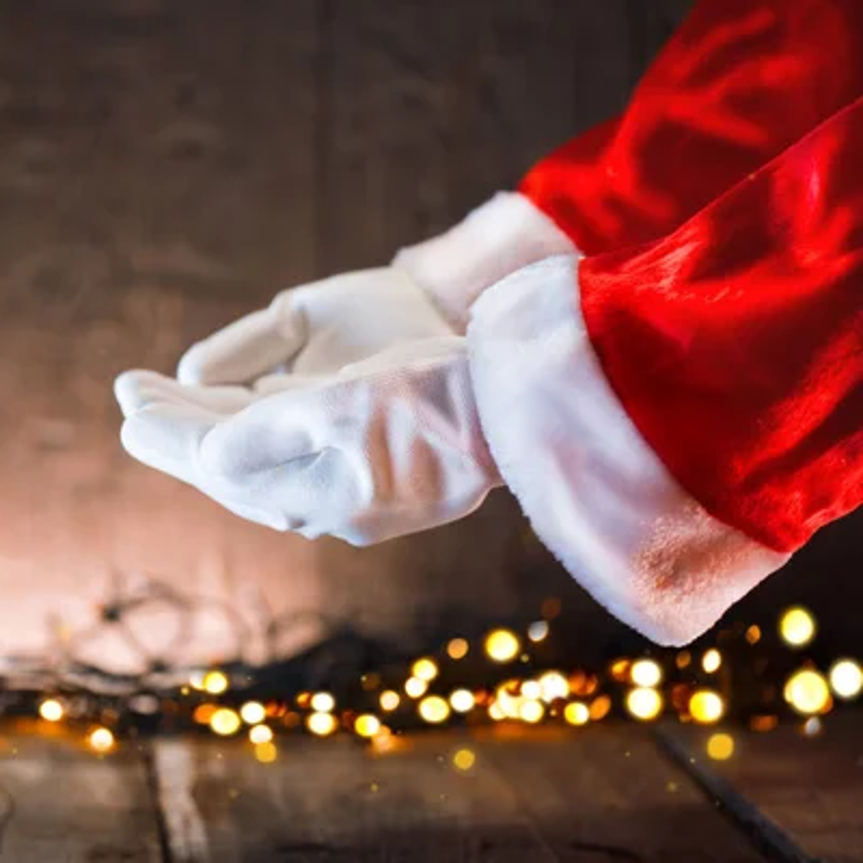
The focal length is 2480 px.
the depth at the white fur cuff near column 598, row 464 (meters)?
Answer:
About 1.136 m.
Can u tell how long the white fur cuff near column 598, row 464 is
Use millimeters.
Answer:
Maybe 183 mm.
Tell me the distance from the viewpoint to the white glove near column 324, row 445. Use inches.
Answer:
Depth: 45.2 in.
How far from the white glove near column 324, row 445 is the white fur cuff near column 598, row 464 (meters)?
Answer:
approx 0.126 m
